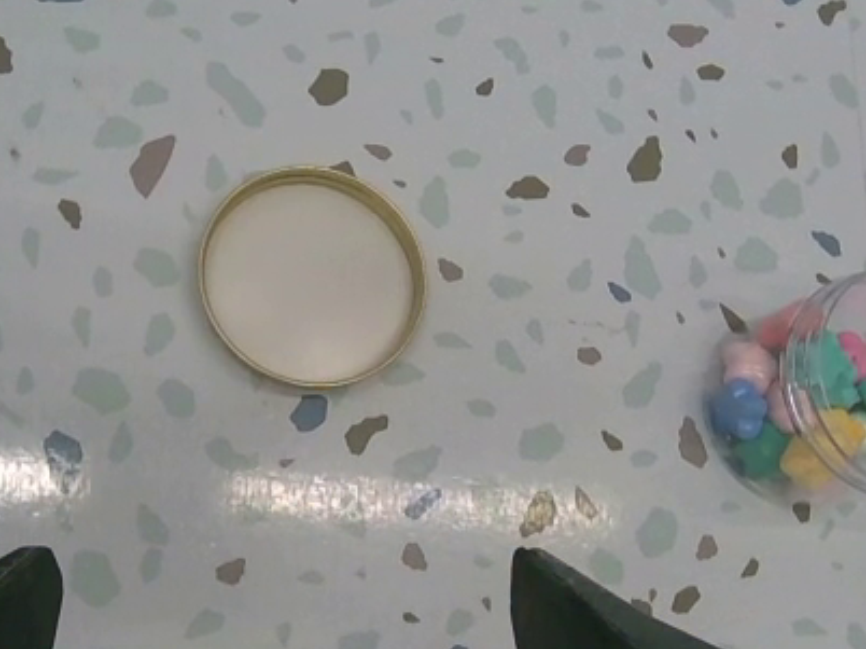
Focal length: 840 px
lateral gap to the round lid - 0.003m right
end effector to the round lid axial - 0.178m
